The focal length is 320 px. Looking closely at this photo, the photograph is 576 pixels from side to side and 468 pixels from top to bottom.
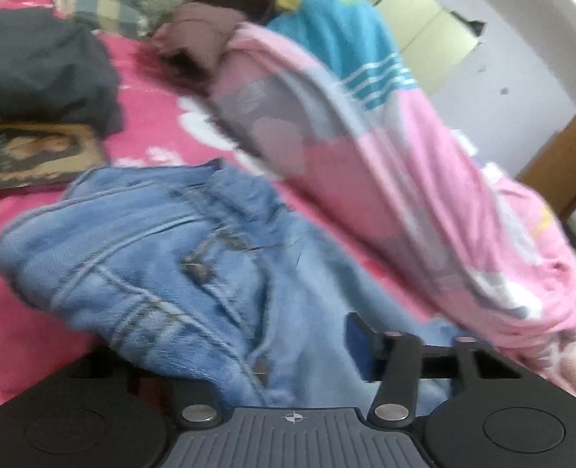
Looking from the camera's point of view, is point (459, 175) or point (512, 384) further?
point (459, 175)

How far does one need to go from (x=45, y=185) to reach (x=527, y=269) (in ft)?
2.768

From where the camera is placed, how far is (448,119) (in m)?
2.359

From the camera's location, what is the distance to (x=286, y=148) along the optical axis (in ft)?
1.637

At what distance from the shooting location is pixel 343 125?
46.7 centimetres

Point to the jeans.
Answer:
(155, 269)

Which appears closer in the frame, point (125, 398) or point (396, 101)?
point (125, 398)

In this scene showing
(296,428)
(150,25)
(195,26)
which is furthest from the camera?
(150,25)

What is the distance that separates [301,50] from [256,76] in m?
0.094

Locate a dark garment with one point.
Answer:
(24, 60)

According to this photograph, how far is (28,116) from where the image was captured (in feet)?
0.620

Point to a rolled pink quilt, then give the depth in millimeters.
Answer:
(403, 182), 478 millimeters

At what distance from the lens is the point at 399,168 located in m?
0.476

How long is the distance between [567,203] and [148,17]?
335.3 cm

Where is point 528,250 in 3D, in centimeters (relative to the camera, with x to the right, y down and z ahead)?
(55.3, 3.5, 60.0)

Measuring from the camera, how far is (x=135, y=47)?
0.506m

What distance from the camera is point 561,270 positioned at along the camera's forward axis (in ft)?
2.230

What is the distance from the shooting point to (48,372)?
11.3 cm

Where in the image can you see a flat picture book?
[15,156]

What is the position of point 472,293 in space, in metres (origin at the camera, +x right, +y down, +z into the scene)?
(0.333, 0.107, 0.516)

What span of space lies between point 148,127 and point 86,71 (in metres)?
0.134
